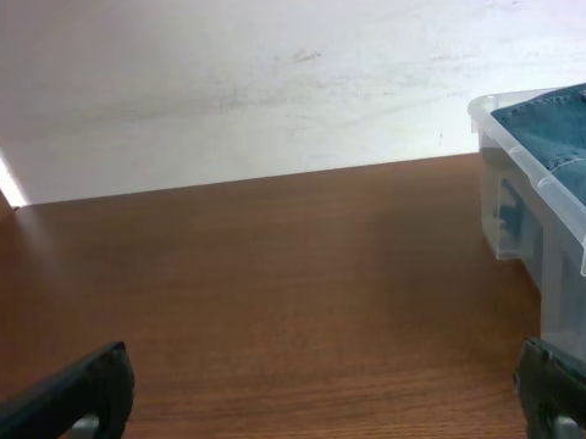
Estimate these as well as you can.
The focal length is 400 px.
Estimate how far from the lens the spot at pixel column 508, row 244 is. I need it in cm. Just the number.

35.6

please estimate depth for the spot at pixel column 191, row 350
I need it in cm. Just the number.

34.6

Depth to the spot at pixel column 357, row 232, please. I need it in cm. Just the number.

45.7

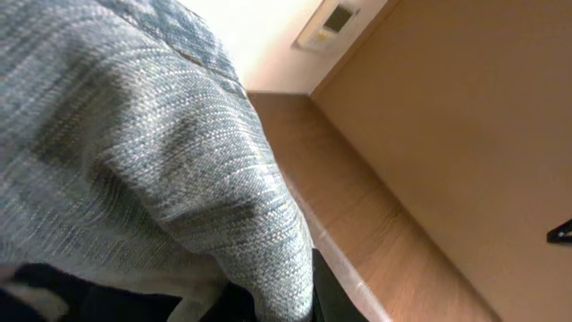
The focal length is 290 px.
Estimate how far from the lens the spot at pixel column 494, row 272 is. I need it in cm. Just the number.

64.9

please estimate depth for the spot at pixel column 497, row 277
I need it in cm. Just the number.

64.7

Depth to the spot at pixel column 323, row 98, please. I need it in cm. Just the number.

84.6

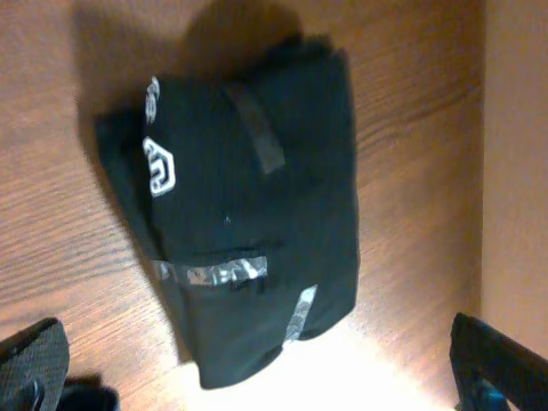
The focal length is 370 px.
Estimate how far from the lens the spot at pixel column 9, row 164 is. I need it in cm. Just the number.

16.1

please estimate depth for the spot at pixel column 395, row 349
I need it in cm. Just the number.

37.7

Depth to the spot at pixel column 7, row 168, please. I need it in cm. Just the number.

16.1

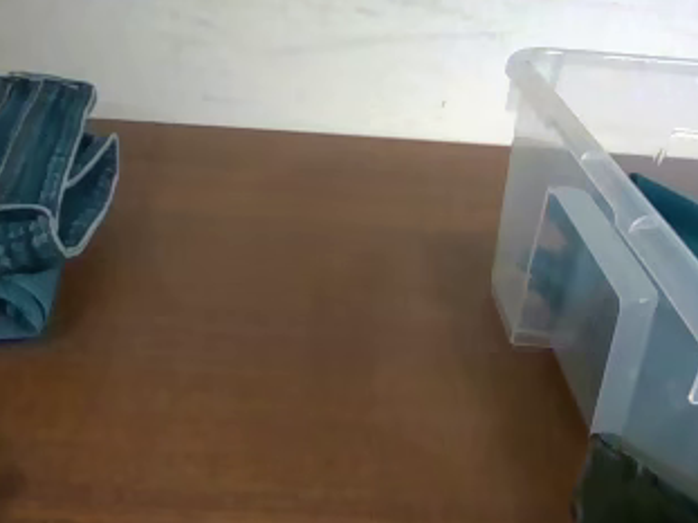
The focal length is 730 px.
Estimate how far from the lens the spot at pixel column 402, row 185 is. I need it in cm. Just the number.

55.8

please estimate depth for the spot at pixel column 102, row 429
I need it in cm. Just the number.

31.8

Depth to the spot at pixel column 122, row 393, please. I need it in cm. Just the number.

33.8

